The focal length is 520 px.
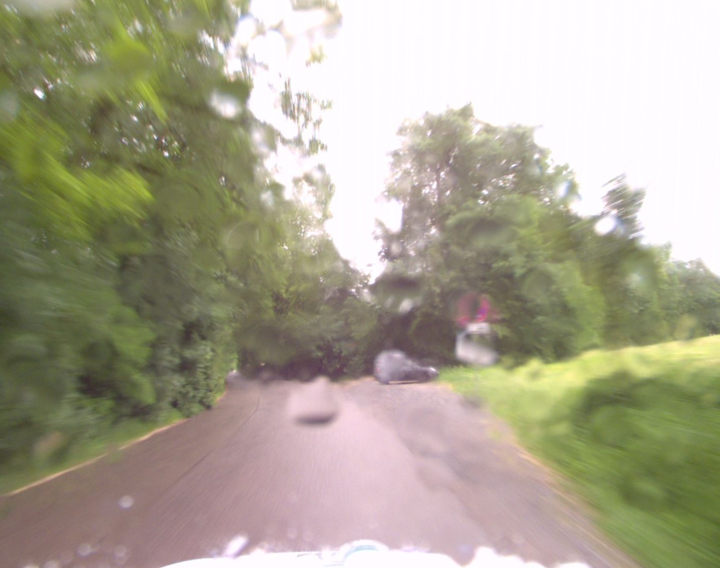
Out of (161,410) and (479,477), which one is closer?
(479,477)

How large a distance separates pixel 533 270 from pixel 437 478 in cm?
3248

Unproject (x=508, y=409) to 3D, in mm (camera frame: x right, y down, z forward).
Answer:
(3838, 3255, 13579)

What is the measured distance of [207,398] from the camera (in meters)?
19.3

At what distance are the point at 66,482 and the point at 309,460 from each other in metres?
3.63

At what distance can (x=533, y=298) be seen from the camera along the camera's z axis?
120ft

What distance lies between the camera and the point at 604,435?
25.4ft

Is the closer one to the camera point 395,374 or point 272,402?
point 272,402

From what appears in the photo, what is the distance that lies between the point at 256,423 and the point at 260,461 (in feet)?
19.1

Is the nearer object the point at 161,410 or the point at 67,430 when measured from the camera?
the point at 67,430

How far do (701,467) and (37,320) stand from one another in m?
7.54

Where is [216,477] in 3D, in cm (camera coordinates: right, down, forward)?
(-195, 258, 669)

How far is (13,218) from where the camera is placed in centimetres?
641

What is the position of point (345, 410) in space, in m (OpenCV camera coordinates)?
(-0.47, 3.79, 15.44)

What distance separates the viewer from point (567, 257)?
31.8 ft

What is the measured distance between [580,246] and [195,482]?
297 inches

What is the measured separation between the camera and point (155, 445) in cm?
1061

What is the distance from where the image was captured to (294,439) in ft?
32.8

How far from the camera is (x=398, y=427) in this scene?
435 inches

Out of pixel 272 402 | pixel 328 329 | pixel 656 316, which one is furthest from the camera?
pixel 656 316

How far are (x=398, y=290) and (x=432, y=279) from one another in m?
2.61

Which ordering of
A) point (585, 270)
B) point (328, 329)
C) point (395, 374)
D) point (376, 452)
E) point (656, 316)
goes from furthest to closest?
point (656, 316)
point (328, 329)
point (395, 374)
point (585, 270)
point (376, 452)

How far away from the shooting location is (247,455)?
326 inches
